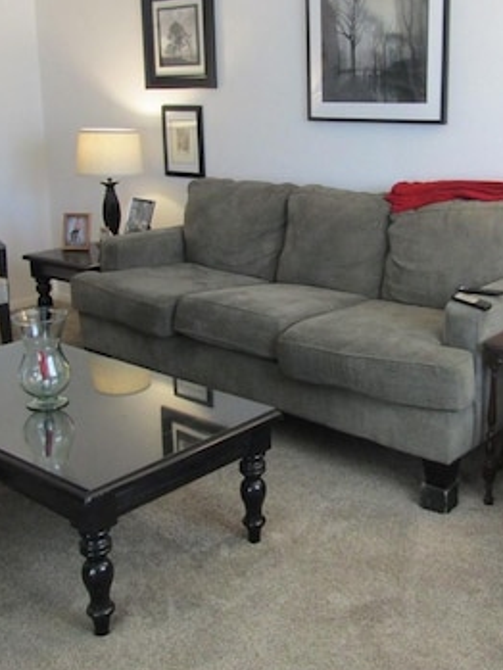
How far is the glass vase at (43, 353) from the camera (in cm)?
257.4
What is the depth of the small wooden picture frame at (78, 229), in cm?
507.0
